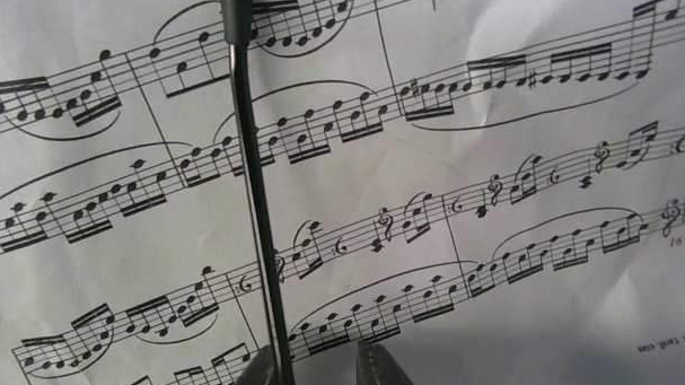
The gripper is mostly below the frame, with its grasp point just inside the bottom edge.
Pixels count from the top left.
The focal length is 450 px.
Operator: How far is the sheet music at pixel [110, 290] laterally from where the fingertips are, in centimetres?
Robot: left: 4.3
